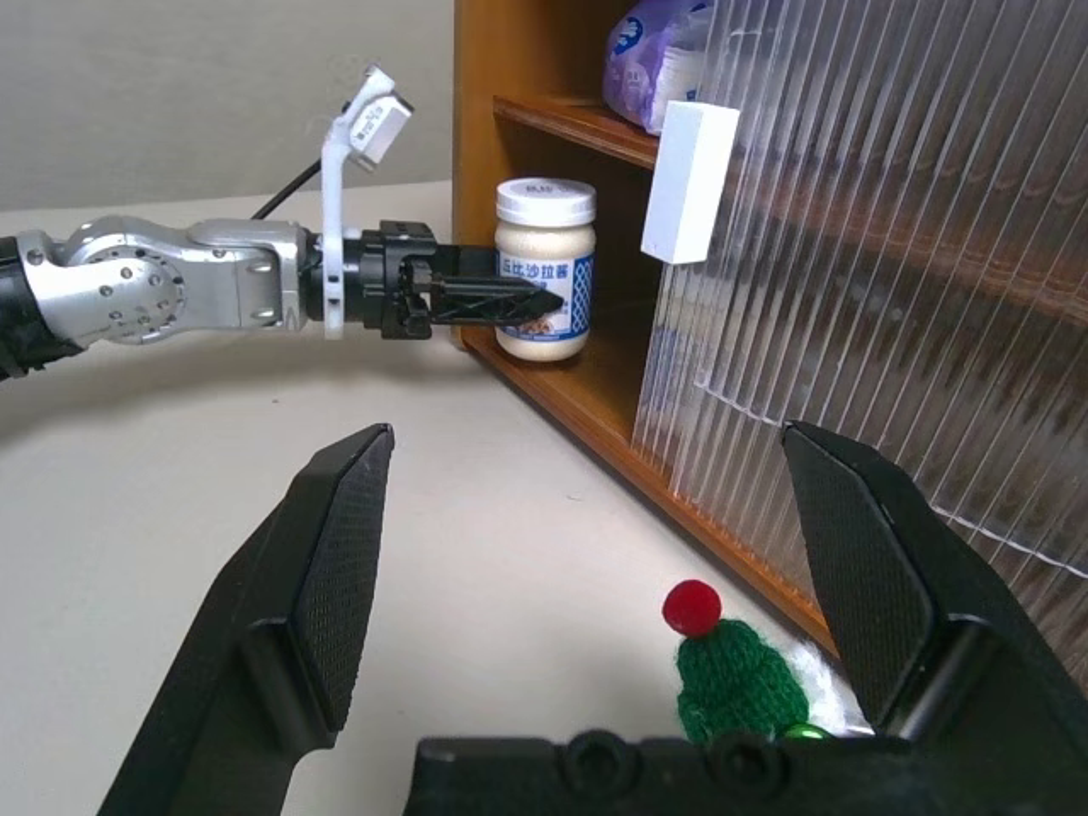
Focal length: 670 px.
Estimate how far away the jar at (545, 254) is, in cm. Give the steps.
True size: about 9.8 cm
Edges: (545, 179), (545, 361)
Apparent size = 361 - 179 = 182 px
Depth = focal length * true size / apparent size = 670 * 9.8 / 182 = 36.1 cm
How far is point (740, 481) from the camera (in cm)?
27.4
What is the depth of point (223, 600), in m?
0.070
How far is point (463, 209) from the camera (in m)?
0.388
